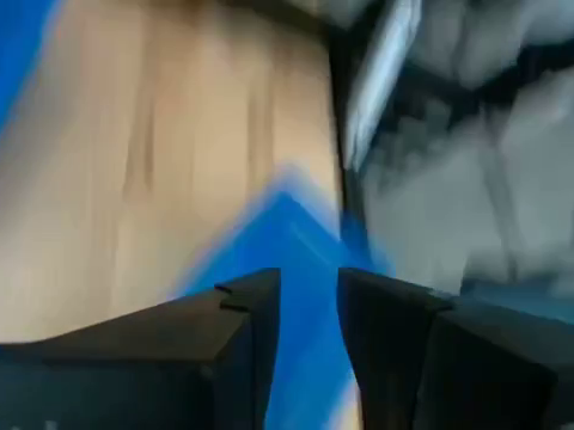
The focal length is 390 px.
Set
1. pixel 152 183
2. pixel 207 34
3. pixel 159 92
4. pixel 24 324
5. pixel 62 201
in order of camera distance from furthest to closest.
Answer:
pixel 207 34 > pixel 159 92 > pixel 152 183 > pixel 62 201 > pixel 24 324

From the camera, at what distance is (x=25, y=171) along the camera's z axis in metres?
0.238

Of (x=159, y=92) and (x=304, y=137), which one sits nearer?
(x=159, y=92)

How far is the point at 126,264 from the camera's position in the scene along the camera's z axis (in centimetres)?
24.8

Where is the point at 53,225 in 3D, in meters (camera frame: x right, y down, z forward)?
(-0.146, 0.006, 0.235)

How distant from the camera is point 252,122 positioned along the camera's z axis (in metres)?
0.342

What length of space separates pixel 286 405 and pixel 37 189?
0.710ft

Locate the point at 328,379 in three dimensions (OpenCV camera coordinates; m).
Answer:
(0.030, 0.120, 0.282)

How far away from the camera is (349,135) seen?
0.388 metres

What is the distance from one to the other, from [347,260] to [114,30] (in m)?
0.267

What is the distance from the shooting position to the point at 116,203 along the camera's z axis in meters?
0.259

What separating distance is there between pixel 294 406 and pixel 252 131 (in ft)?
0.724

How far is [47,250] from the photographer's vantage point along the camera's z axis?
229 millimetres

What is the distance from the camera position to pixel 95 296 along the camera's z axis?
0.233m

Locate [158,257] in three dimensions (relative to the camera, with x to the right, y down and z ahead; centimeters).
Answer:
(-8.8, 2.9, 26.1)

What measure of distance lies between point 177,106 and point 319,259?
16.8cm

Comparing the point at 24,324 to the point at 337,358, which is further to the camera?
the point at 337,358

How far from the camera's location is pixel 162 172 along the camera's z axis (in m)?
0.283

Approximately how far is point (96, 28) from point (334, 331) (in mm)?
302

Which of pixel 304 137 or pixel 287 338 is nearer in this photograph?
pixel 287 338

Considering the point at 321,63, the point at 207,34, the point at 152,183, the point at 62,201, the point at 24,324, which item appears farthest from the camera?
the point at 321,63

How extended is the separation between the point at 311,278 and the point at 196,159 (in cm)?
13.0

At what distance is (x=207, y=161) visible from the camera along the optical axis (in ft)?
1.002
